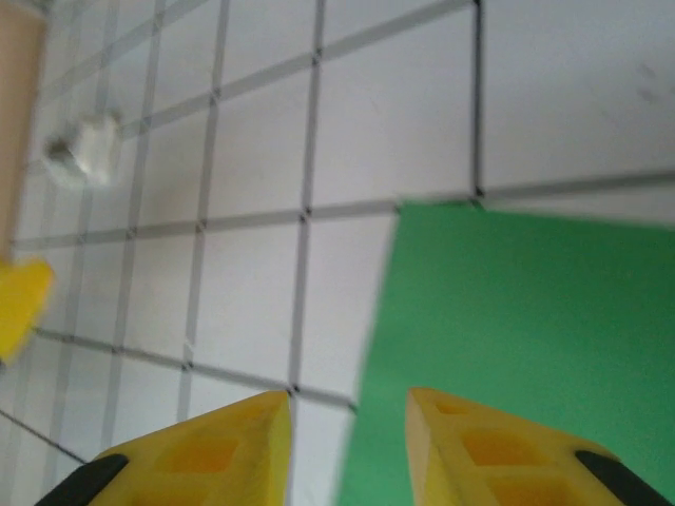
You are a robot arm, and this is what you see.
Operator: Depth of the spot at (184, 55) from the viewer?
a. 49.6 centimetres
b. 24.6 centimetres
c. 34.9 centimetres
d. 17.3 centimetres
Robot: c. 34.9 centimetres
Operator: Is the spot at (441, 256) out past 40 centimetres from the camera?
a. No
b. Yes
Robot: a. No
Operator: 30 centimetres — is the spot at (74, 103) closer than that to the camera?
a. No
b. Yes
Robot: a. No
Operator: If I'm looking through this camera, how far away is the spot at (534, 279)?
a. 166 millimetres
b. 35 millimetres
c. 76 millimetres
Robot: a. 166 millimetres
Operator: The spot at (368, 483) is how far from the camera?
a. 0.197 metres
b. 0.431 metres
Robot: a. 0.197 metres
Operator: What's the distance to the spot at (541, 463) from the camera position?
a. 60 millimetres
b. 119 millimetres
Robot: a. 60 millimetres
